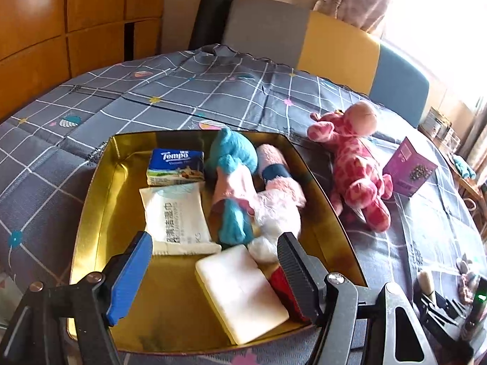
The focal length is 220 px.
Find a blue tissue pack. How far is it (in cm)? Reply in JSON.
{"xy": [172, 166], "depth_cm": 27.6}
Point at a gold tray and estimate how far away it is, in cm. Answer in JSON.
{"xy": [172, 318], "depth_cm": 17.4}
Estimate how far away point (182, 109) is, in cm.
45.4
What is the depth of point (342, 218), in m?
0.289
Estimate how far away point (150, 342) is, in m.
0.152
